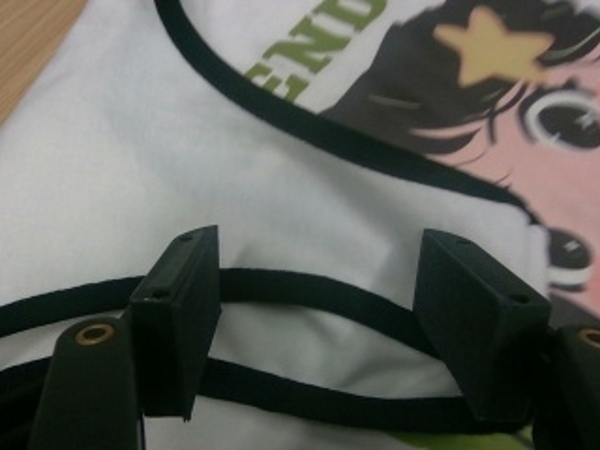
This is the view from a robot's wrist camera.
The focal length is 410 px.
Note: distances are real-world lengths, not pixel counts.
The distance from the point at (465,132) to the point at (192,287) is 10.1 cm.
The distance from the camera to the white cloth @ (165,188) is 12.4 cm.
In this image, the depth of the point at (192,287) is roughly 7.4 cm.
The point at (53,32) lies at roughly 16.3 cm from the camera.
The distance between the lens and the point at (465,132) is 13.1 cm.
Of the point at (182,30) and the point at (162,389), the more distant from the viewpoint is the point at (182,30).
